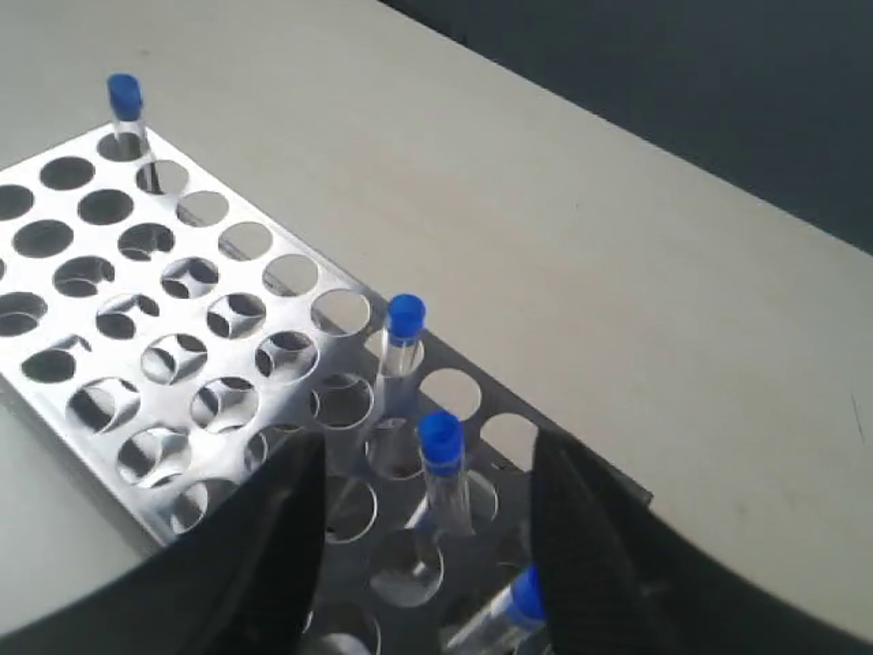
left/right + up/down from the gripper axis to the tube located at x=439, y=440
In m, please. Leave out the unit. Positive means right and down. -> (0.003, 0.027)
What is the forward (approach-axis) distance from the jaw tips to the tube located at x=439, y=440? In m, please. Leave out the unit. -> 0.055
